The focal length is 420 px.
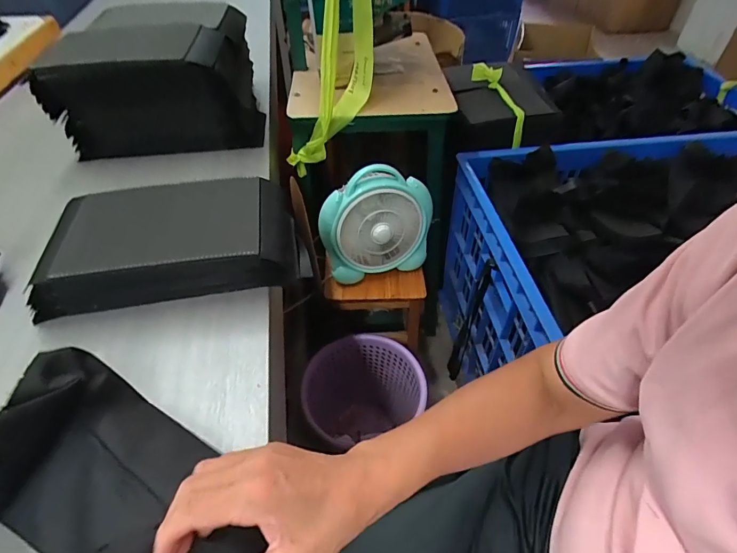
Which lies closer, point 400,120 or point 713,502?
point 713,502

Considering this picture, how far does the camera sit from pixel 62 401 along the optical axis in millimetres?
319

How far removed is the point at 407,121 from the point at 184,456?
2.299 ft

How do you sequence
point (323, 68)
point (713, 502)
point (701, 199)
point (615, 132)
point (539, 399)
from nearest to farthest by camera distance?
point (713, 502), point (539, 399), point (323, 68), point (701, 199), point (615, 132)

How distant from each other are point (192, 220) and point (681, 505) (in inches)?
21.21

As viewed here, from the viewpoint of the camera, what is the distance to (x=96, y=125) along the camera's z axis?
66.0 centimetres

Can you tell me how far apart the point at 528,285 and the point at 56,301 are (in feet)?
2.18

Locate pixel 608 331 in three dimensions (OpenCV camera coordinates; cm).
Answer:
(18.3, 4.2, 32.2)

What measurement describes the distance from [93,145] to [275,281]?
1.442 feet

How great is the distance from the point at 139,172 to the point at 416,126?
0.51 m

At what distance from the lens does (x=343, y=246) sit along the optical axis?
91.3 cm

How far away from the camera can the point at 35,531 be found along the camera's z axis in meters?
0.31

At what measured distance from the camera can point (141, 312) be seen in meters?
0.49

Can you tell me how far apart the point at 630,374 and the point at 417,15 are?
1908mm

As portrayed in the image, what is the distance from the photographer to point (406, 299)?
2.985ft

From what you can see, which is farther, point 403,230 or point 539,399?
point 403,230

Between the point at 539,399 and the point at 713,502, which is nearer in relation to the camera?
the point at 713,502

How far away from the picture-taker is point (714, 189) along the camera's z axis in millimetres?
869

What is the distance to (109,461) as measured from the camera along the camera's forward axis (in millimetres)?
319

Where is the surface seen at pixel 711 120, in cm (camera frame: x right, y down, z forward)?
(102.1, -46.5, 125.3)

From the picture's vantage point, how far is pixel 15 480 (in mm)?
313

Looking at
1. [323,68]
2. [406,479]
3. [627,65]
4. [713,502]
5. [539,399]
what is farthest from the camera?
[627,65]

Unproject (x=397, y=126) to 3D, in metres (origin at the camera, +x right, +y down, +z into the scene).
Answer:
(0.058, -0.305, 0.854)
